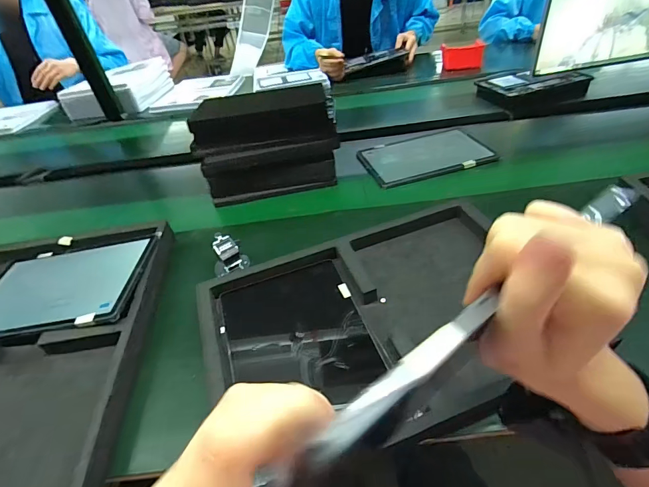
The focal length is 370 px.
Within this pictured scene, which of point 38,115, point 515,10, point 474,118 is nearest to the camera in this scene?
point 474,118

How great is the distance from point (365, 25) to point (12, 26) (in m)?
1.581

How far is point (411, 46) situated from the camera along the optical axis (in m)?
1.422

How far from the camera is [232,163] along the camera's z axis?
0.731 metres

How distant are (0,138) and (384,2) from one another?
1.566 metres

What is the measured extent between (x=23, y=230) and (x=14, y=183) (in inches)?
10.60

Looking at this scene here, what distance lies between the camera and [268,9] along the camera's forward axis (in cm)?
123.7

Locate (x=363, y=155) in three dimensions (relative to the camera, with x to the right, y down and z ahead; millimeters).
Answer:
(87, -196, 826)

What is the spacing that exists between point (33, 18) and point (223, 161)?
1555 millimetres

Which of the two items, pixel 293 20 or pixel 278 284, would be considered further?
pixel 293 20

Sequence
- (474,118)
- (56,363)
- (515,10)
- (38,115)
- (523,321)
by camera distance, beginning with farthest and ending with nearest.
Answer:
1. (515,10)
2. (38,115)
3. (474,118)
4. (56,363)
5. (523,321)

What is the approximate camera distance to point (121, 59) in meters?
1.818

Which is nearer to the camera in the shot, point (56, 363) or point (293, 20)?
point (56, 363)

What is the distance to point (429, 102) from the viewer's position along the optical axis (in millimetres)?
1438

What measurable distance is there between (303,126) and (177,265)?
1.133 ft

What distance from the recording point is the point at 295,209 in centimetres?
81.4

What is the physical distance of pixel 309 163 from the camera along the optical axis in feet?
2.451

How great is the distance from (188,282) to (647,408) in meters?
0.570

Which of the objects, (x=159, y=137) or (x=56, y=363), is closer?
(x=56, y=363)

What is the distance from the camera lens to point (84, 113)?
135.0cm

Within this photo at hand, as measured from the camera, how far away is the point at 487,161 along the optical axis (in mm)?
760

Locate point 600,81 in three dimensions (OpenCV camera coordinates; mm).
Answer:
(1670, -977, 2194)

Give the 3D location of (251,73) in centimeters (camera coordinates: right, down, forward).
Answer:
(-28.3, -66.4, 148.5)
